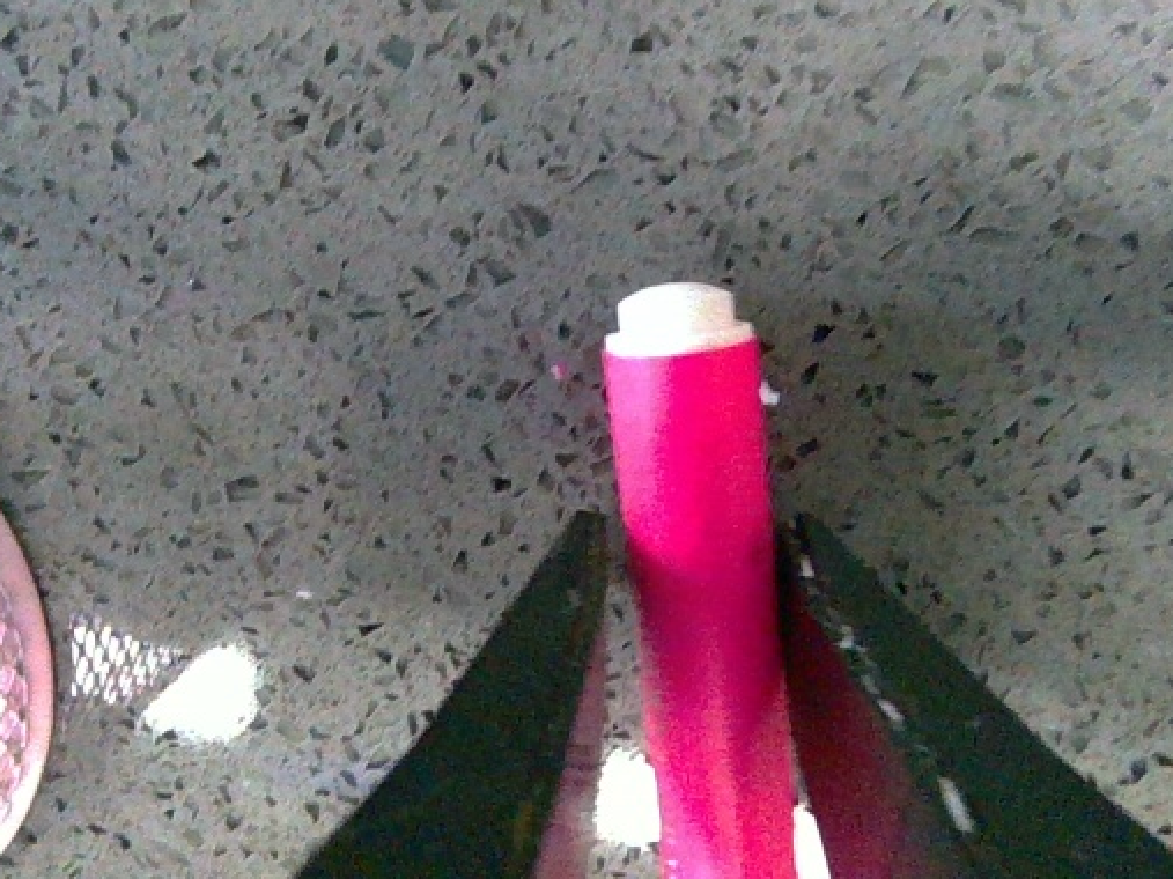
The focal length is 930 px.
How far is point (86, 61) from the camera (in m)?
0.107
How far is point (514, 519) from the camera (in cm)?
10.7
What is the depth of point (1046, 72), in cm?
9.5
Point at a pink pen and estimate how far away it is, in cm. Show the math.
Pixel: (679, 357)
Opposite edges: (634, 588), (772, 577)
Apparent span = √((772 - 634)² + (588 - 577)²) = 138 px
Real span ≈ 1.4 cm
Distance from the camera = focal length × real span / apparent span = 930 × 1.4 / 138 = 9.4 cm
